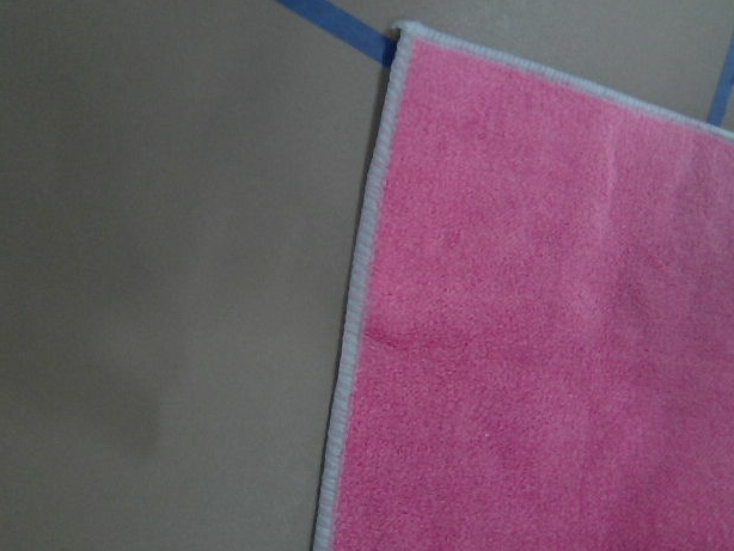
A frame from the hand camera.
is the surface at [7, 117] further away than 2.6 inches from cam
Yes

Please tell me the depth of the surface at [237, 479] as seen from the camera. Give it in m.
~0.194 metres

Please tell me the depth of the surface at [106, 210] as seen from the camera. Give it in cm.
~17.6 centimetres

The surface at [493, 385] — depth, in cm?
~22.6 centimetres

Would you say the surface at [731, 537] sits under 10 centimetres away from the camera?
No

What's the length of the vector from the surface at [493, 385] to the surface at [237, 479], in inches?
~4.1 inches

